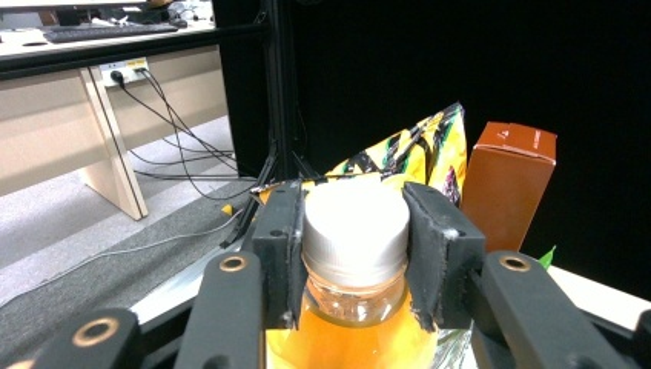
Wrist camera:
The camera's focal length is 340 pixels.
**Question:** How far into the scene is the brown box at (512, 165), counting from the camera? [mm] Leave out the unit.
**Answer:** 221

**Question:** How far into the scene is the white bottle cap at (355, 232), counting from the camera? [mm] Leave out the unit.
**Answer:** 77

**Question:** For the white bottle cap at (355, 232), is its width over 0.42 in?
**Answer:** yes

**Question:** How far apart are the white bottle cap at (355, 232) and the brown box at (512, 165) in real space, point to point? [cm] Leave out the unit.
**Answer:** 18.8

